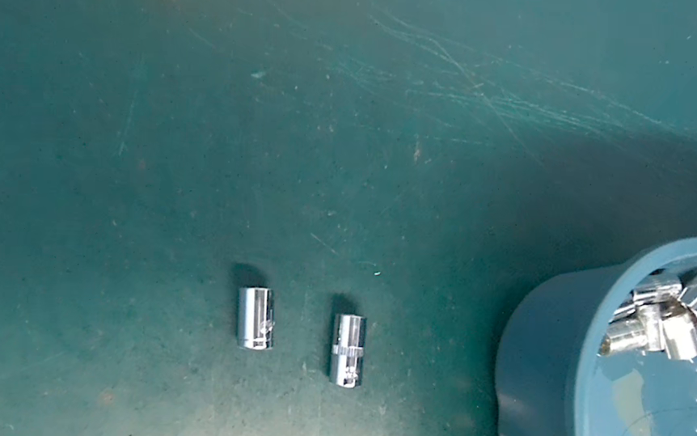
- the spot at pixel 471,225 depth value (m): 0.230
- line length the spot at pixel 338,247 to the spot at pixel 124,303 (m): 0.081
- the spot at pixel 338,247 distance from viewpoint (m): 0.212
